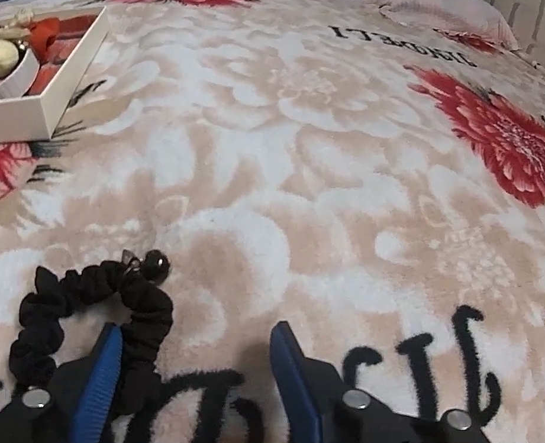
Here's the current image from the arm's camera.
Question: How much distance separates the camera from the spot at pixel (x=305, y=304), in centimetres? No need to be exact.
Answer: about 15 centimetres

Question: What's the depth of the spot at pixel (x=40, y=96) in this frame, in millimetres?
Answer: about 181 millimetres

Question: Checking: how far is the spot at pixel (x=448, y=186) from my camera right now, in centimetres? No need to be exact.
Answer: about 23 centimetres

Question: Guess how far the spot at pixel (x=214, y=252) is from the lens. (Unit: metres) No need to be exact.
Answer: about 0.16 metres

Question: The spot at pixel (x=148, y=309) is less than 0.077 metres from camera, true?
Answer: no

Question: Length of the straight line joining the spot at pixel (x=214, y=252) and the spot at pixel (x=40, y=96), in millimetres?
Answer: about 148 millimetres

